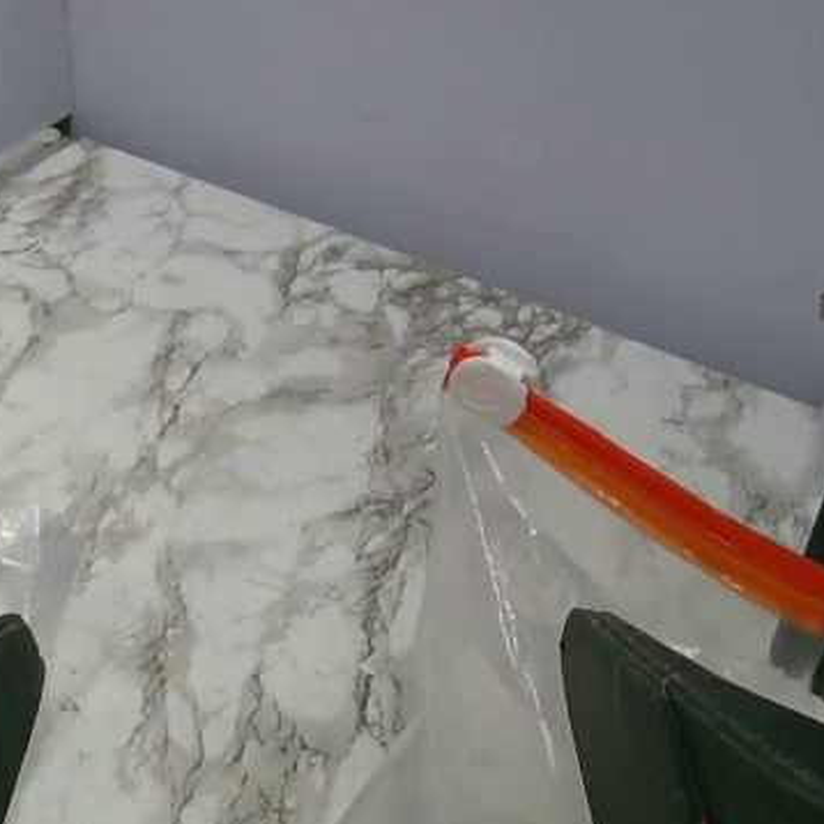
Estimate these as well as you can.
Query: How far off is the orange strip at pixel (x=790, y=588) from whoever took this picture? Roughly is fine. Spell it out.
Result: one hundred seventy-five millimetres
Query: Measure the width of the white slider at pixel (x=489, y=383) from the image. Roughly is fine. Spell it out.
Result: fourteen millimetres
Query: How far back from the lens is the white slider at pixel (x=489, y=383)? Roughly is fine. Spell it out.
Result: one hundred seventy-two millimetres
